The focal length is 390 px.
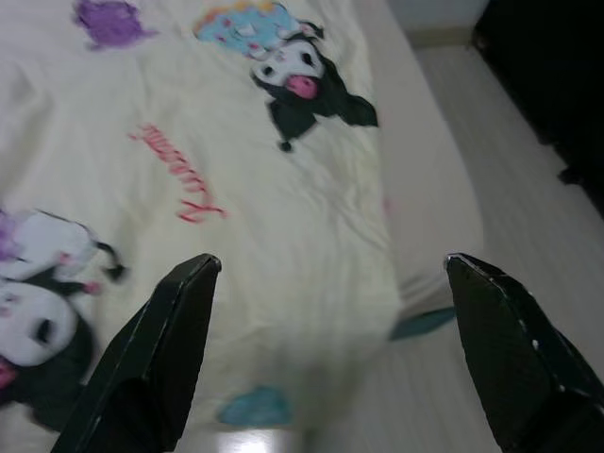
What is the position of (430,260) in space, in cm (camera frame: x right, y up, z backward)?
(14.7, -3.7, -45.5)

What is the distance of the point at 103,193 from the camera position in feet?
1.277

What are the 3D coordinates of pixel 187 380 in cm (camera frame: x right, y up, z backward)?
(-2.6, -3.3, -8.5)

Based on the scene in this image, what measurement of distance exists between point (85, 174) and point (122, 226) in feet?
0.250

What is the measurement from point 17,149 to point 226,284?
0.263 m

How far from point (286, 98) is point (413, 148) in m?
0.187

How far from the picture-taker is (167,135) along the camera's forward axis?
1.446 ft

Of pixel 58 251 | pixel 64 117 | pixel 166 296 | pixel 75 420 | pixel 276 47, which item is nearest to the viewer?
pixel 75 420

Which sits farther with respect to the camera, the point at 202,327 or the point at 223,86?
the point at 223,86

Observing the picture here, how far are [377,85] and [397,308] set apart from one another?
0.359 m

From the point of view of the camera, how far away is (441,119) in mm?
577

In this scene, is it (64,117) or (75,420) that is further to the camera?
(64,117)

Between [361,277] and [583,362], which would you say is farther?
[361,277]

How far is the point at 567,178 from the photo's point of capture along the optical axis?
100.0cm

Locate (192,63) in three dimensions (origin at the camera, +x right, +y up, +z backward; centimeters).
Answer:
(-14.9, 21.8, -50.9)

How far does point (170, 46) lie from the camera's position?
52.5 cm

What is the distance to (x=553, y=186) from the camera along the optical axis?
1000mm

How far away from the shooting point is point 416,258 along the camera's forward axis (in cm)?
45.3

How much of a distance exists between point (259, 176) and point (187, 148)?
0.289ft

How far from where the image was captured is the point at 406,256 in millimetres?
451

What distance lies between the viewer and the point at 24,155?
402mm

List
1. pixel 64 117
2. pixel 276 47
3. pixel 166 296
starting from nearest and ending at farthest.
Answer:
pixel 166 296
pixel 64 117
pixel 276 47

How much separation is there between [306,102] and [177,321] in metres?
0.459
